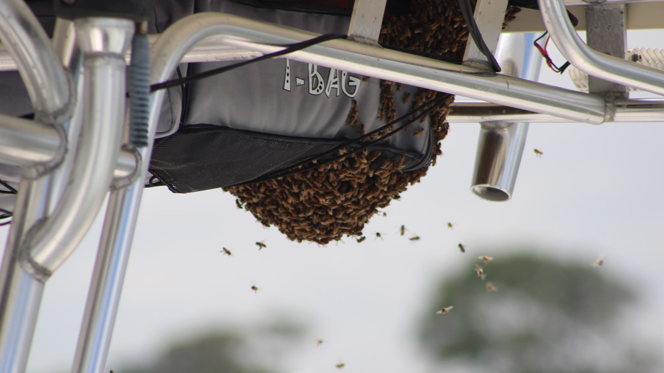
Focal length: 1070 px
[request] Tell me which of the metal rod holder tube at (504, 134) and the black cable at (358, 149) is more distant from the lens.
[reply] The metal rod holder tube
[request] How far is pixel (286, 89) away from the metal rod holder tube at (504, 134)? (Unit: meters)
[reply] 0.581 m
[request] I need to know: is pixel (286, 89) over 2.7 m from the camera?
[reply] Nope
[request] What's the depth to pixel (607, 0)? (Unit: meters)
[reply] 1.349 m
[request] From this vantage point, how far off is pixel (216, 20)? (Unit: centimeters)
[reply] 95.3 cm
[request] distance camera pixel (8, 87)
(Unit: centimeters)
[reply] 105.9 cm
